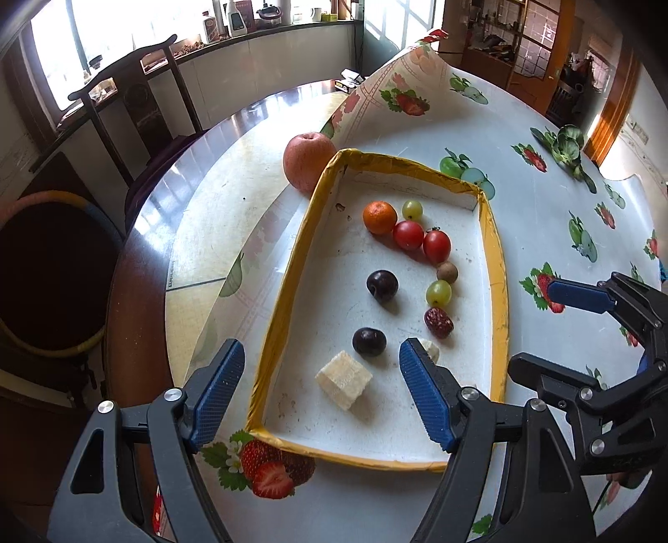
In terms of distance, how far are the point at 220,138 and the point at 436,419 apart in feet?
1.833

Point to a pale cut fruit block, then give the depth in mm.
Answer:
[343, 379], 167 mm

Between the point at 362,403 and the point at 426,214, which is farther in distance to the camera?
the point at 426,214

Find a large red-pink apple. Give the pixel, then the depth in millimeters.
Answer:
(309, 161), 267 millimeters

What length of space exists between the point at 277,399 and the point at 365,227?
19.1 centimetres

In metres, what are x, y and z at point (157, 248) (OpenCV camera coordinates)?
(-0.236, -0.037, 0.316)

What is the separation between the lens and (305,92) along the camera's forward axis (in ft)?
1.801

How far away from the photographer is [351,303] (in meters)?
0.229

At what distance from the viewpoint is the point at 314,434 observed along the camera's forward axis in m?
0.173

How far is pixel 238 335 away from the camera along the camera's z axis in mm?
212

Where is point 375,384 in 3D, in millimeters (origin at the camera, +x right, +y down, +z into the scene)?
(45, 89, 193)

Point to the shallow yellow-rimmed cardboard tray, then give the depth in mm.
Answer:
[291,269], 198 mm

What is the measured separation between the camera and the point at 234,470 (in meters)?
0.158

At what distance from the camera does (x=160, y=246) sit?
317 millimetres

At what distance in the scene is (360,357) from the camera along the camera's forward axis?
8.05 inches

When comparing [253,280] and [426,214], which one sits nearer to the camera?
[253,280]

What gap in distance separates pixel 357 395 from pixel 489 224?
22.5 cm

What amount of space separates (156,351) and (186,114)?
3.371ft

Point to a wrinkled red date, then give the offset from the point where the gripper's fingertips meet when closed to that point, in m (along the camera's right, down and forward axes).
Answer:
(438, 322), offset (0.101, 0.007, 0.070)

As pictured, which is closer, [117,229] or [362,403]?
[362,403]

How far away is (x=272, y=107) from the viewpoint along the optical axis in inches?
20.03

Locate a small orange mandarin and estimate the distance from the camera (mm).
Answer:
(379, 217), 246 mm

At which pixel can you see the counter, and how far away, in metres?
[208, 200], 0.355 metres
